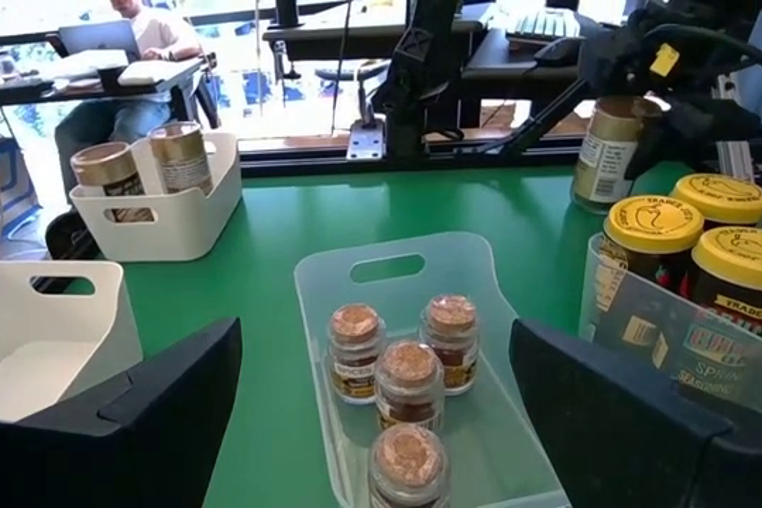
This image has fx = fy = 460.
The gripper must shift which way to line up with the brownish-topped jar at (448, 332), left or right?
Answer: right
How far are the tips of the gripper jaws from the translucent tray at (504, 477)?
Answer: 21.2 centimetres
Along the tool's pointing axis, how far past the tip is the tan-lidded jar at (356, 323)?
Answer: 15.8 centimetres
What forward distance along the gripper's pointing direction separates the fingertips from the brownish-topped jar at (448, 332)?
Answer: 15.6 centimetres
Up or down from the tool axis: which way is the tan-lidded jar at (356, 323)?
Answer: down
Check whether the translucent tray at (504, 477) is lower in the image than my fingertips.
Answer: yes
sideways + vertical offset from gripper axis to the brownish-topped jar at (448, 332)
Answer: right by 6.8 centimetres; down by 8.5 centimetres
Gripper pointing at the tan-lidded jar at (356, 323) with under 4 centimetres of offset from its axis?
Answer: no
